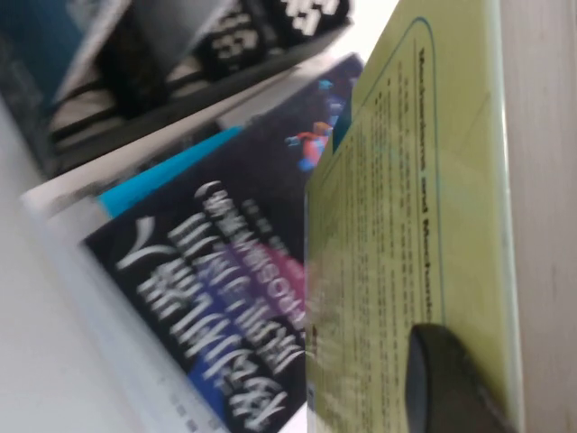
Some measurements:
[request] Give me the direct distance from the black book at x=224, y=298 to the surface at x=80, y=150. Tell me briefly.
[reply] The black book at x=224, y=298 and the surface at x=80, y=150 are 14cm apart.
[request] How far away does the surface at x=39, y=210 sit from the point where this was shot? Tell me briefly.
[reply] The surface at x=39, y=210 is at a depth of 37cm.
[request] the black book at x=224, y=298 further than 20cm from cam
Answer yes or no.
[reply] Yes
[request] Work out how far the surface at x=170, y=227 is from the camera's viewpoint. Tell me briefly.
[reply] In camera coordinates, the surface at x=170, y=227 has a depth of 35cm.
